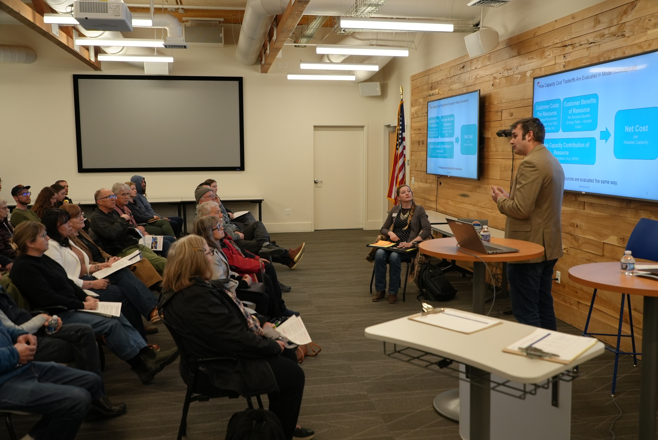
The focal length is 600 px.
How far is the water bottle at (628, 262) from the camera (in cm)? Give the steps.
Edge pixels: (628, 250), (627, 274)
Real size ≈ 12.1 cm
Size in pixels = √((628 - 627)² + (274 - 250)²) = 24 px
Distance = focal length · real size / size in pixels = 600 · 12.1 / 24 = 302.5 cm
